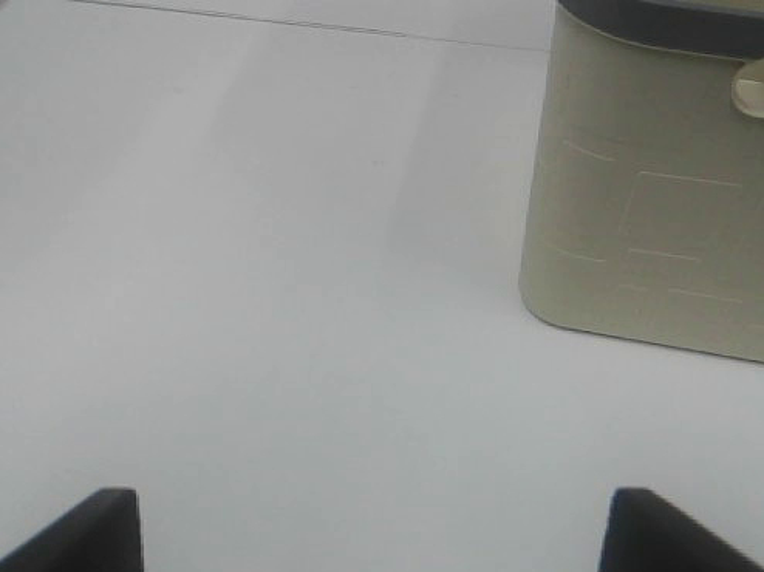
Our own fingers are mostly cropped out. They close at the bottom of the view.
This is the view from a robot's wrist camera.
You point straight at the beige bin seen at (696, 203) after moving sixteen centimetres to the right and zero centimetres up.
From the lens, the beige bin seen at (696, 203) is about thirty-eight centimetres away.
